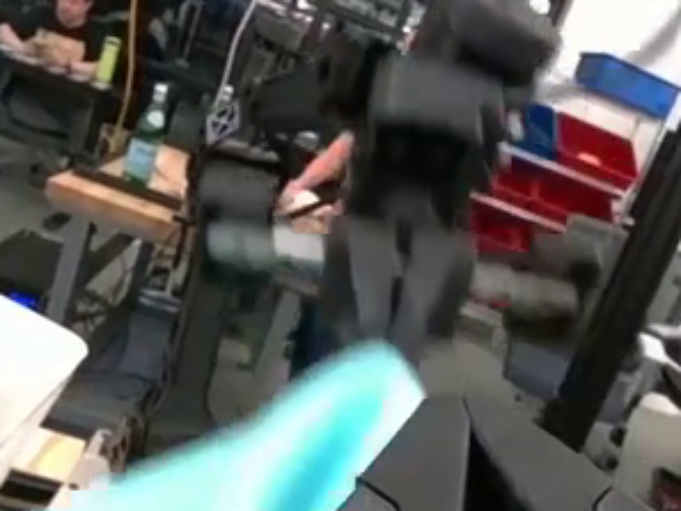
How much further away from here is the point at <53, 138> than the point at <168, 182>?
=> ~2.09 m.
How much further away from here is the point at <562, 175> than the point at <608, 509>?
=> ~3.61 m.
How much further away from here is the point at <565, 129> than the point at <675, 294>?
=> ~0.52 m.
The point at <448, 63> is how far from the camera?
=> ~0.37 m.
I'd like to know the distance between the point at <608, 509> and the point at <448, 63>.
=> ~0.33 m.
